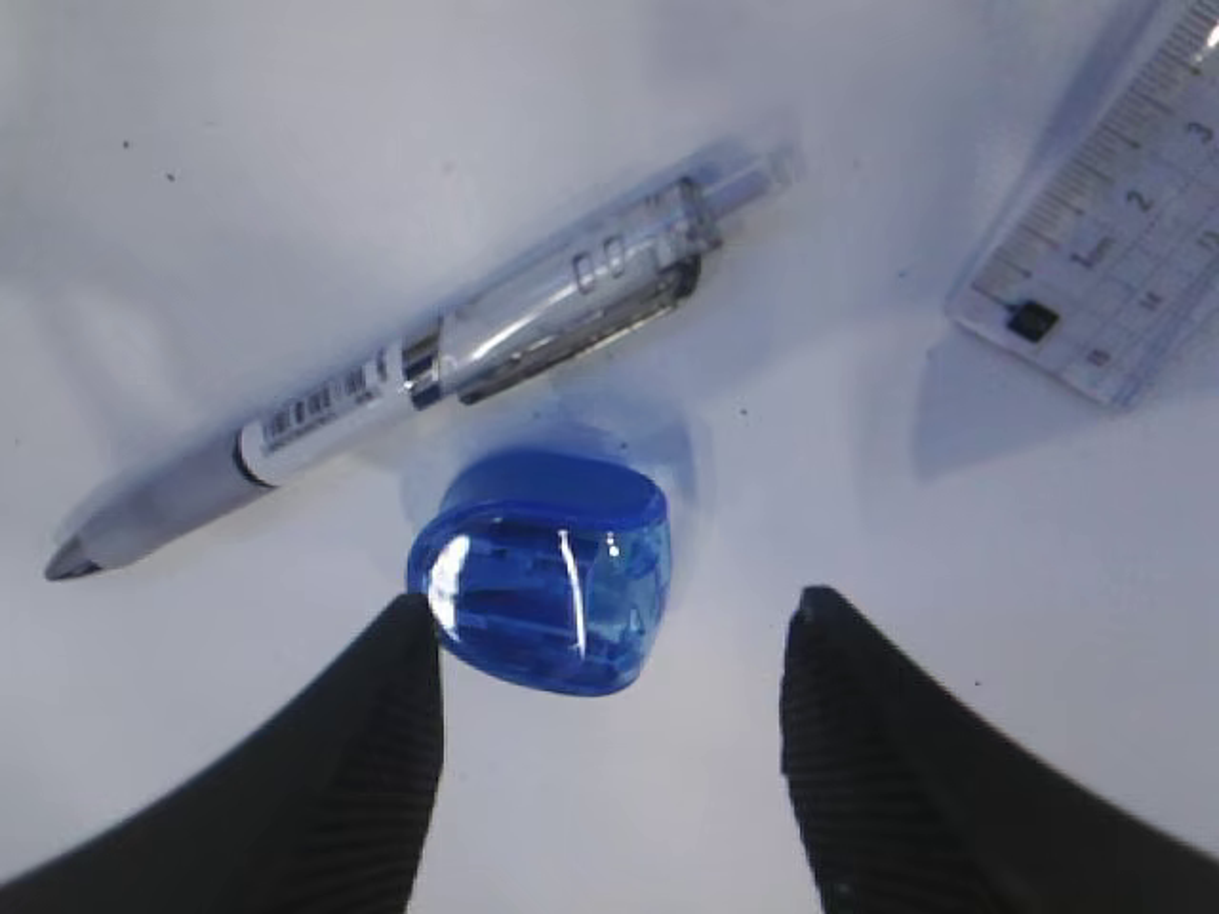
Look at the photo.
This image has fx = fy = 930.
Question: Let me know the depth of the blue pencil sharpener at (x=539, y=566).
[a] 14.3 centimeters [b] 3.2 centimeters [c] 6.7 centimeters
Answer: a

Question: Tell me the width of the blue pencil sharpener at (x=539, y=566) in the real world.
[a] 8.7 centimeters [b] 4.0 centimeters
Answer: b

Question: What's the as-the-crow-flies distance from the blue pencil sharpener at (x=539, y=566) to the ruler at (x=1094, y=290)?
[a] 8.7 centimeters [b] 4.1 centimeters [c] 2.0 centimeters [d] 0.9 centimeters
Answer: a

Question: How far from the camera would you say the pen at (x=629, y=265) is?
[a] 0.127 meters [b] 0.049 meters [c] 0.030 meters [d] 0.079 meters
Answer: a

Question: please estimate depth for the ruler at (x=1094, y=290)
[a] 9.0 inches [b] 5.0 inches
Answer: b

